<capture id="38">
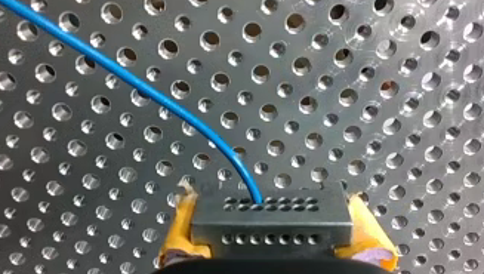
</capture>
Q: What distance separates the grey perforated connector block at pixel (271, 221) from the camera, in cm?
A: 11.8cm, roughly.
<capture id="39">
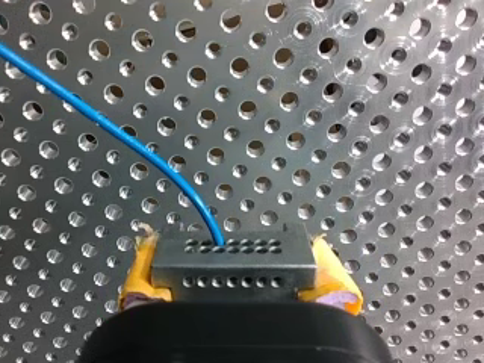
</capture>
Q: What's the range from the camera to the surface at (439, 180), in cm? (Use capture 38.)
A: It's roughly 23.7cm from the lens.
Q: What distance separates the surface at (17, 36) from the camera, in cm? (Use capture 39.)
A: The surface at (17, 36) sits about 20.1cm away.
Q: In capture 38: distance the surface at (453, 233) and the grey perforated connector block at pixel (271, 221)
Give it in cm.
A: That's roughly 17.8cm.
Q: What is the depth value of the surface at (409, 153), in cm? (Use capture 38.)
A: 23.1cm from the camera.
